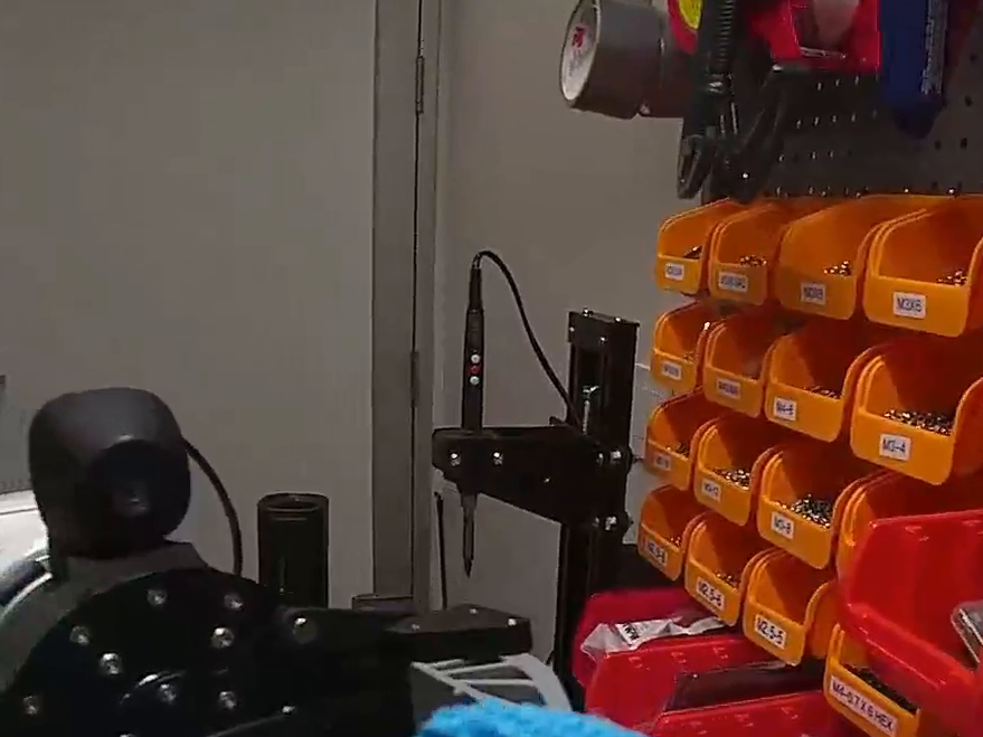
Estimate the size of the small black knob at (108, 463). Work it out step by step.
True span ≈ 3.9 cm
Edge pixels: (100, 390), (119, 558)
Span in pixels = √((119 - 100)² + (558 - 390)²) = 169 px
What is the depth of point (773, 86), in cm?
57.0
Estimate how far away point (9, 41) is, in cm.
202.6
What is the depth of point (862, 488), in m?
0.630
